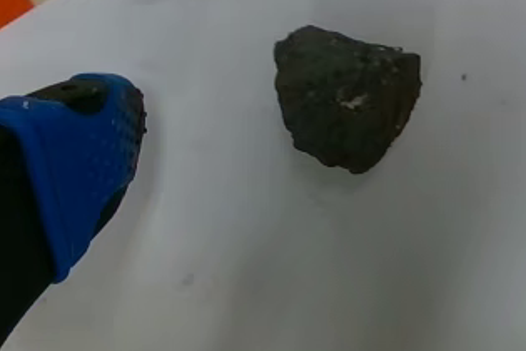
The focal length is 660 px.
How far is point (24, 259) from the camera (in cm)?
8.7
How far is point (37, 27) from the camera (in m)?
0.121
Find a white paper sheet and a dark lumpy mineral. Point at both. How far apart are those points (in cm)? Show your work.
White paper sheet: pixel (496, 310), depth: about 14.5 cm
Dark lumpy mineral: pixel (348, 92), depth: about 10.9 cm
Gap in the image plane: about 5.8 cm
Depth gap = 14.5 - 10.9 = 3.6 cm
Straight-line distance = sqrt(gap in the image plane^2 + depth gap^2) = sqrt(5.8^2 + 3.6^2) = 6.8 cm
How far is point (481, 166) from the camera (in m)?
0.133
